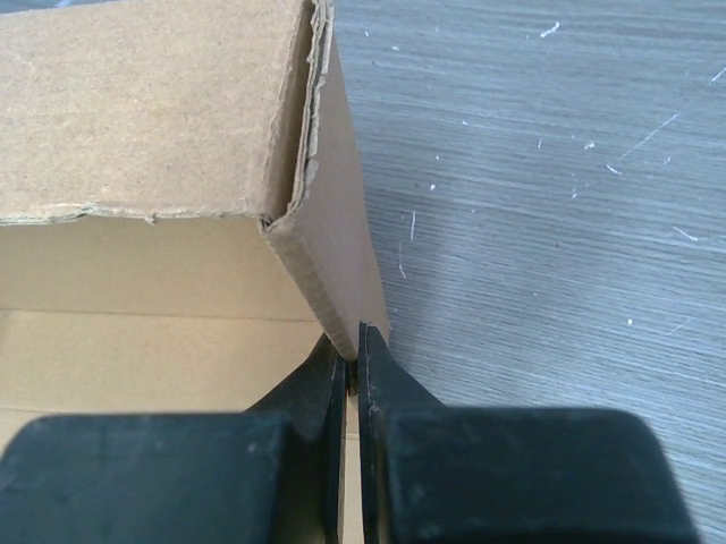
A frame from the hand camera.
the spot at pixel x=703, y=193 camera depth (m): 0.224
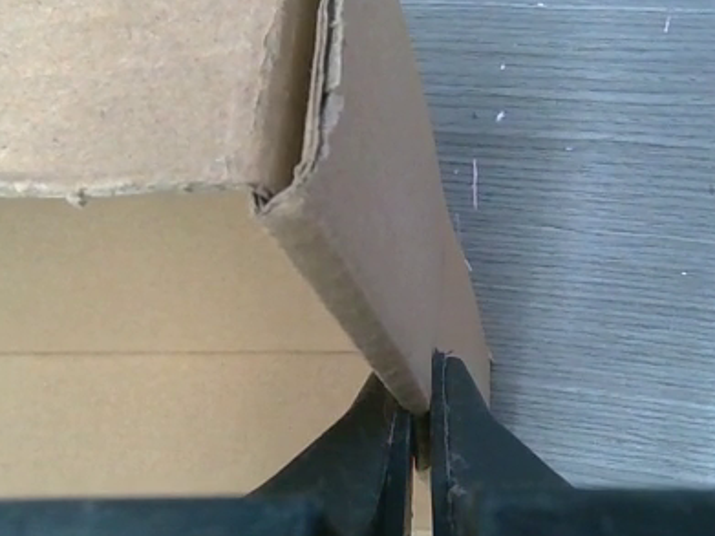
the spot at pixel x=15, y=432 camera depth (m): 0.278
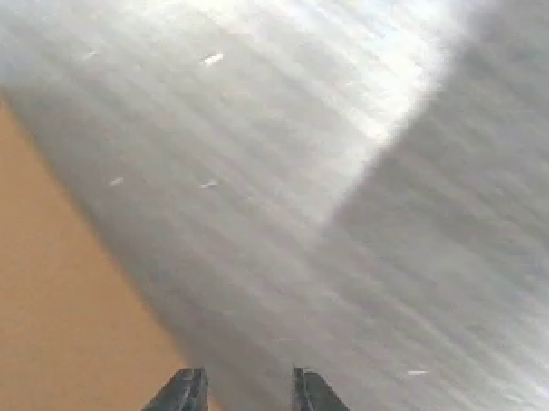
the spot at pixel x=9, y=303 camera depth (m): 0.183
